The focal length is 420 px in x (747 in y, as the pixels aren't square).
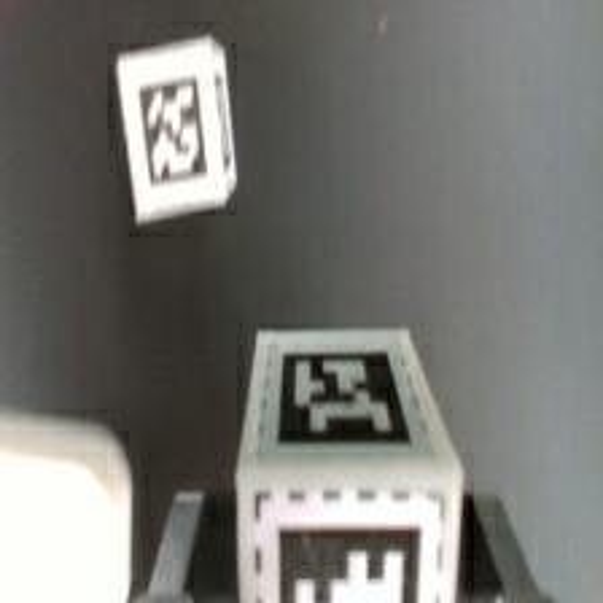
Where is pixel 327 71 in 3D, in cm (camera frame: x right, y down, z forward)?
(0.8, -5.0, 16.8)

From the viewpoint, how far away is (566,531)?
0.656 ft

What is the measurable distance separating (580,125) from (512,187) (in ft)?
0.098

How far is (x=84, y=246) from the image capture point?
6.88 inches

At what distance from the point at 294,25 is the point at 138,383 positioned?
0.350 ft

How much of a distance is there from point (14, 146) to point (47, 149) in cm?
1.3

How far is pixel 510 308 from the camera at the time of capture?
0.184 m

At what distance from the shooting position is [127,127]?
0.140 m

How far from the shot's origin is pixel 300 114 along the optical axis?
17.0 cm

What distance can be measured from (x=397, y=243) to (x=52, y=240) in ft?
0.465

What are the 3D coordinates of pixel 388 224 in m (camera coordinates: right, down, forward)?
(0.035, -0.017, 0.177)

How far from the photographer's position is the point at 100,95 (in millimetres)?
167

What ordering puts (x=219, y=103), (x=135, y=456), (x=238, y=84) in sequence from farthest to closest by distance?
(x=135, y=456)
(x=238, y=84)
(x=219, y=103)

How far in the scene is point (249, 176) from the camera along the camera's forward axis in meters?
0.173

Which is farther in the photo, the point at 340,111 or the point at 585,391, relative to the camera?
the point at 585,391

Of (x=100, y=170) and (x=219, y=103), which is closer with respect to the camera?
(x=219, y=103)

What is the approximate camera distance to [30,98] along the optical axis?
16.6cm

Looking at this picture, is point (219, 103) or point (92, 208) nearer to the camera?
point (219, 103)

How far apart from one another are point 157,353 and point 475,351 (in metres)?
0.137

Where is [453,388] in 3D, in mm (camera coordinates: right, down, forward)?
(65, 23, 188)

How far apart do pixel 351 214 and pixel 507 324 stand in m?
0.074

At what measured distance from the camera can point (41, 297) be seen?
177mm

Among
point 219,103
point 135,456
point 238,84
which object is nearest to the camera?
point 219,103
